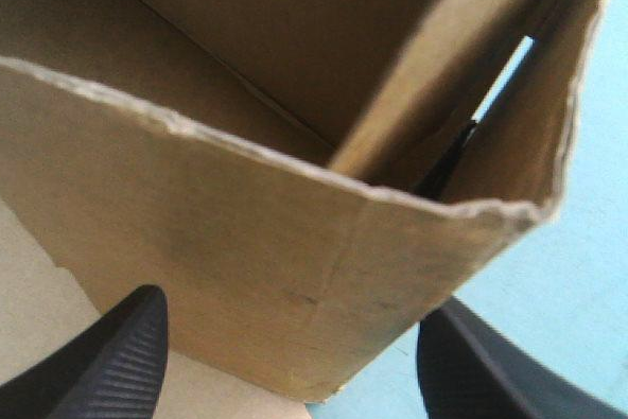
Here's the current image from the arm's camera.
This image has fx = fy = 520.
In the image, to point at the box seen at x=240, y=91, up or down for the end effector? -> Up
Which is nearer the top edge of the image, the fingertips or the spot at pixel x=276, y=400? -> The fingertips
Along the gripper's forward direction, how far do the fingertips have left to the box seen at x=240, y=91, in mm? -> ~189 millimeters
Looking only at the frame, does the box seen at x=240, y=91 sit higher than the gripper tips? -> Yes
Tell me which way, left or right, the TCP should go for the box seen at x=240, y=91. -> Left
